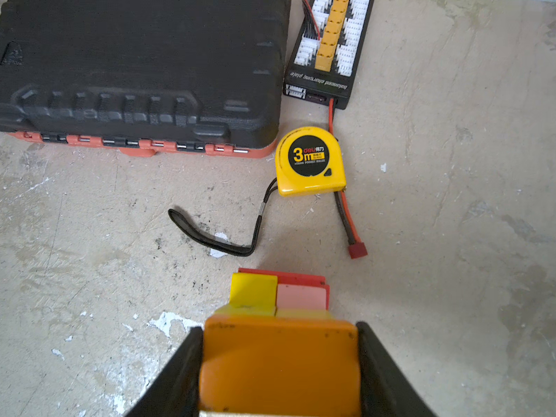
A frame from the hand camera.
Operator: the camera and point (374,363) more than 10 cm apart?
(A) No (B) Yes
Robot: (A)
Operator: the camera and point (91,285) more than 10 cm apart?
(A) No (B) Yes
Robot: (B)
Operator: the camera and point (321,80) more than 47 cm apart?
(A) Yes (B) No
Robot: (B)
